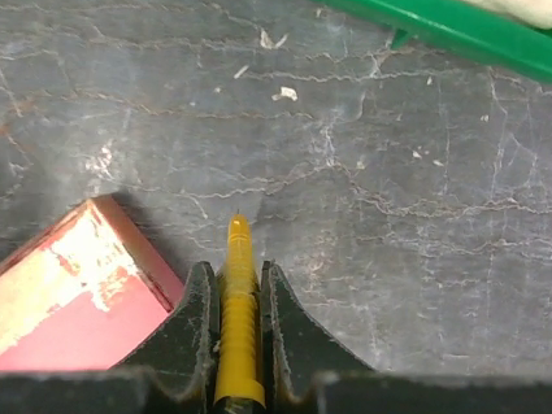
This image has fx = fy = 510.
- Between the yellow pen-like cutter at x=240, y=306 and point x=16, y=208, which is nearer the lens?
- The yellow pen-like cutter at x=240, y=306
- how far away is point x=78, y=8 from the camera in this shot
- Approximately 22.3 centimetres
- Can you tell how far point x=48, y=60 is from the camera?
- Approximately 22.4 centimetres
- Please tell me the depth of point x=240, y=24 as seen from the camera.
- Approximately 22.6 centimetres
- Range to point x=53, y=199?
- Approximately 23.0 centimetres
- How far away from the viewer does point x=211, y=160 sit?
- Approximately 23.1 centimetres
- How far does point x=139, y=72 lie from the point of view of this shot?
- Approximately 22.6 centimetres
